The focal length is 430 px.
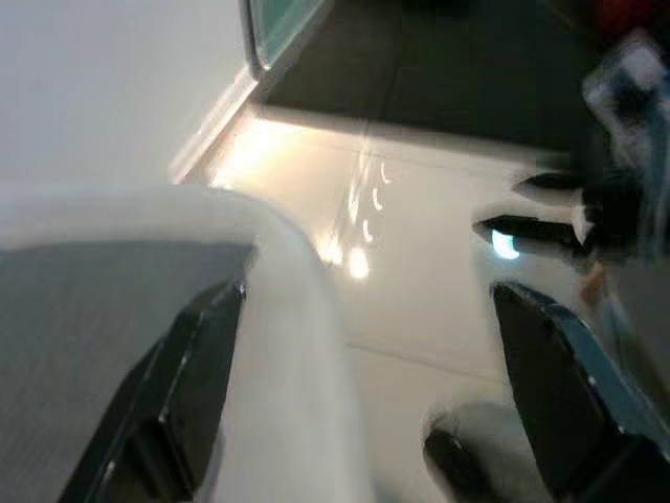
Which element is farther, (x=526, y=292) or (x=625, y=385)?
(x=526, y=292)

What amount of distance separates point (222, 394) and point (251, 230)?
348 millimetres

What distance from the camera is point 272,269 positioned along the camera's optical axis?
16.80 inches

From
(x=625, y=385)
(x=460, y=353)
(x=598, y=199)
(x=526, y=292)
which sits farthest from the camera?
(x=460, y=353)

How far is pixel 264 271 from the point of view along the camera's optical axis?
0.425 meters

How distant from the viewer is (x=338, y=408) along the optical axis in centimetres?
34.2

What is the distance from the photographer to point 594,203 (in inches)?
11.55

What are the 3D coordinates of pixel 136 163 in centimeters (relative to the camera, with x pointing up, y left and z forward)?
(17.7, 41.4, 87.2)

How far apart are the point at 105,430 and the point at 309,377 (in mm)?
305

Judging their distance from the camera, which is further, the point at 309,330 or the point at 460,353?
the point at 460,353

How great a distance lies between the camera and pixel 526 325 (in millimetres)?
94

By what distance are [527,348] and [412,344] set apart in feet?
2.636

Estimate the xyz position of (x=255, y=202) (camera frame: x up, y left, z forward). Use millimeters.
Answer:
(49, 86, 443)

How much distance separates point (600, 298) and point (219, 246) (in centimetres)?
79.9

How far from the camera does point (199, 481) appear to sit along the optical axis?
8.0 centimetres

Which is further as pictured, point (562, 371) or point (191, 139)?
point (191, 139)

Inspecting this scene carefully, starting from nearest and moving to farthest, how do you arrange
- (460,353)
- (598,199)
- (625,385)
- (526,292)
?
(625,385) < (526,292) < (598,199) < (460,353)

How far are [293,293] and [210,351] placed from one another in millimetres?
329

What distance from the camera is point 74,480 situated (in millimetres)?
61

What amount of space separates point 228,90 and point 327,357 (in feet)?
3.228

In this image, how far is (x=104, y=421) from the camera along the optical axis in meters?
0.066

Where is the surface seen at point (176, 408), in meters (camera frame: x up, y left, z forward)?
(-0.026, 0.027, 0.070)

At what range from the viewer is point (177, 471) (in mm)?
73
